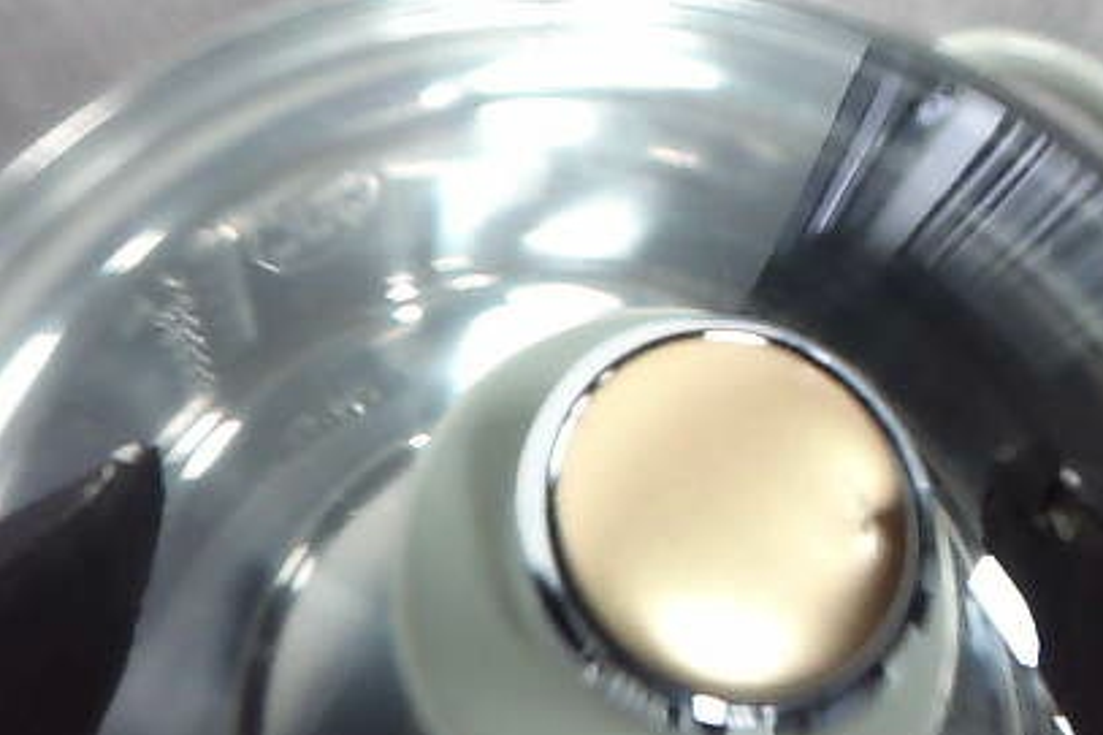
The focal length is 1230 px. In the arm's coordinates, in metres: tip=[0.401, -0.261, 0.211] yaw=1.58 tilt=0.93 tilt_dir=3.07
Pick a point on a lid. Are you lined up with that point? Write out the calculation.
Lid: at (269, 259)
Going straight down, the gripper lands at: (575, 500)
Error right in the picture ≈ -0.050 m
Error up in the picture ≈ 0.070 m
Picture right, in the arm's axes = (cos(yaw), sin(yaw)) = (cos(1.58), sin(1.58)) = (-0.009, 1.000)
Picture up, in the arm's axes = (-sin(yaw), cos(yaw)) = (-1.000, -0.009)
Move = error right * picture right + error up * picture up = -0.050 * (-0.009, 1.000) + 0.070 * (-1.000, -0.009) = (-0.070, -0.051) m
Target = tip + move = (0.401, -0.261) + (-0.070, -0.051) = (0.331, -0.312) m
Length of the move = sqrt((-0.070)^2 + (-0.051)^2) = 0.087 m
Lined up (within 0.02 m)? 0.087 >= 0.02, so no
